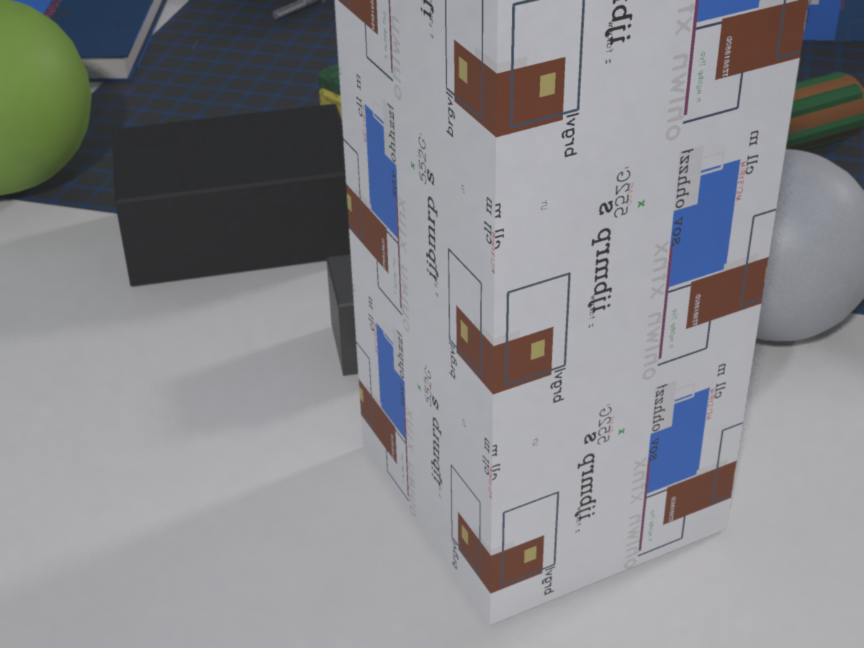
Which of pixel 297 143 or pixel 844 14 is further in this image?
pixel 844 14

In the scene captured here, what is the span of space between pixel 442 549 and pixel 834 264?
13.6 centimetres

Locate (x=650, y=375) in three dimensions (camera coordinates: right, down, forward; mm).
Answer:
(48, 11, 298)

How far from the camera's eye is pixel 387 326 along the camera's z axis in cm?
32.6

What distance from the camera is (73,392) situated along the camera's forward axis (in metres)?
0.396

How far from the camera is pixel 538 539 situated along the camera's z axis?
311 mm

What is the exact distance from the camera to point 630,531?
1.070 ft

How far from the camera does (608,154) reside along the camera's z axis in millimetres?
258

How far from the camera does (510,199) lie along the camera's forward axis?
0.253 m

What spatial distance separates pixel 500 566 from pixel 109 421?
13.4cm

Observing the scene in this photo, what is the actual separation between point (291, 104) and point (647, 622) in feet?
0.960

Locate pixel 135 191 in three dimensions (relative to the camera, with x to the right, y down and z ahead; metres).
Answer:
(-0.093, -0.042, 0.423)

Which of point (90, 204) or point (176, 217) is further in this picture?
point (90, 204)

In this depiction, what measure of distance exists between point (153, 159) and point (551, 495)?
0.662 ft

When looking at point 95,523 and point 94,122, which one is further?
point 94,122

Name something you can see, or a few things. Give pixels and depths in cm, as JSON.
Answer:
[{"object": "block", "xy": [231, 194], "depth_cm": 42.6}]

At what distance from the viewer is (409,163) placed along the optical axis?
284 mm

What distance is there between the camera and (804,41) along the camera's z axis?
58.1cm
